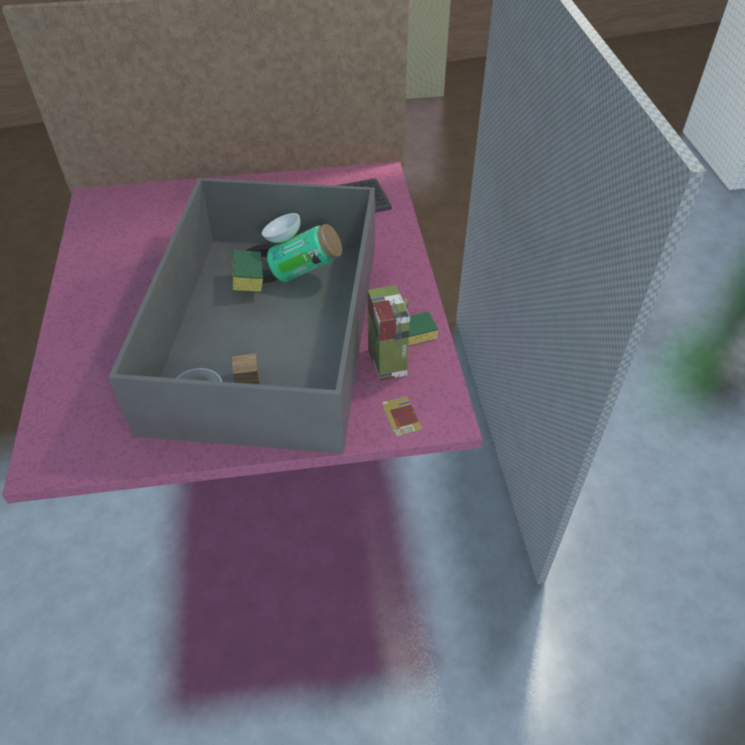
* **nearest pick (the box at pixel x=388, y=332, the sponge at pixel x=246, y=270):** The box
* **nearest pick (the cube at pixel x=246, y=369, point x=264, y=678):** The cube at pixel x=246, y=369
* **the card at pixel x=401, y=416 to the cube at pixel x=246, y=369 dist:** 32 cm
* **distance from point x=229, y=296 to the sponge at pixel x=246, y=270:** 9 cm
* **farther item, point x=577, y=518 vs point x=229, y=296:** Point x=577, y=518
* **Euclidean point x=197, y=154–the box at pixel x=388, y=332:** 86 cm
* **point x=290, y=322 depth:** 156 cm
